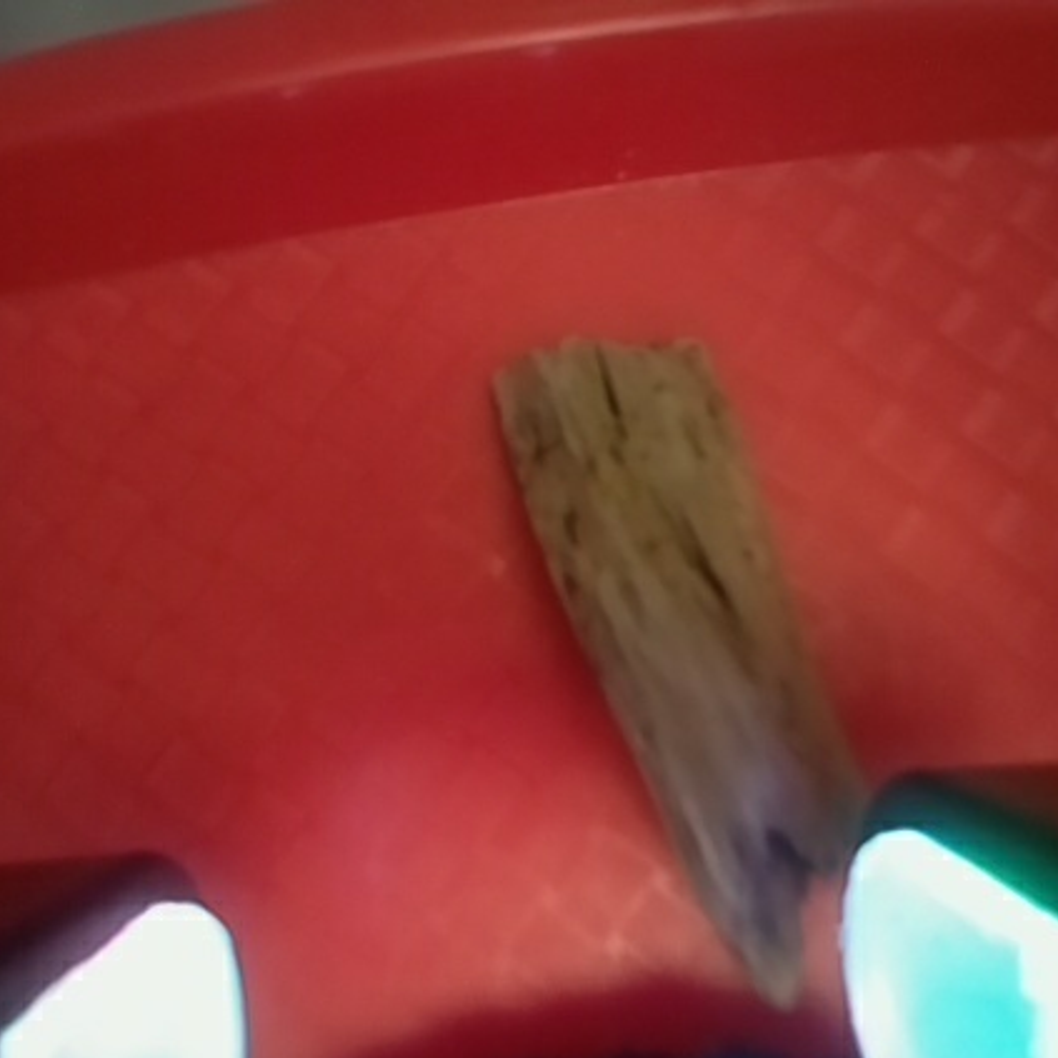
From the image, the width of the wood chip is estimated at 2.0 cm.
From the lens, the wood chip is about 7.5 cm away.
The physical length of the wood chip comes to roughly 6.2 cm.
